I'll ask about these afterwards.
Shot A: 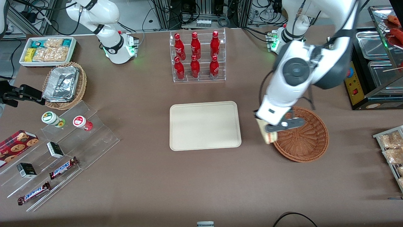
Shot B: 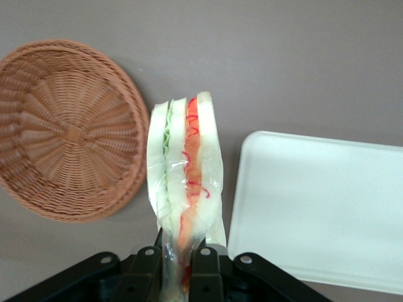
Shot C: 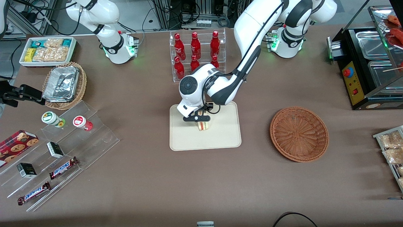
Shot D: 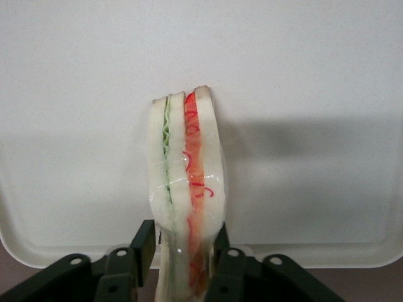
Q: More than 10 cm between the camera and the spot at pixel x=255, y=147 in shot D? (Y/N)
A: Y
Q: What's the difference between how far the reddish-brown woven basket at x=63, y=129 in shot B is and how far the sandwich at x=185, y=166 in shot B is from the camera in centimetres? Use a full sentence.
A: From the viewpoint, the reddish-brown woven basket at x=63, y=129 in shot B is farther than the sandwich at x=185, y=166 in shot B by approximately 28.2 cm.
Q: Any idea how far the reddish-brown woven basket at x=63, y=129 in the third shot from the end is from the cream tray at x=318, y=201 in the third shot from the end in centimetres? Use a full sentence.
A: The reddish-brown woven basket at x=63, y=129 in the third shot from the end and the cream tray at x=318, y=201 in the third shot from the end sit about 46.6 cm from each other.
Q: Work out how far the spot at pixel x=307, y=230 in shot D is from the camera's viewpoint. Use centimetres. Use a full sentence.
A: In camera coordinates, the spot at pixel x=307, y=230 in shot D has a depth of 22.0 cm.
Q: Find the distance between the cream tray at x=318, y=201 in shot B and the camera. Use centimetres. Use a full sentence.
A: Measured from the camera, the cream tray at x=318, y=201 in shot B is 43.0 cm away.
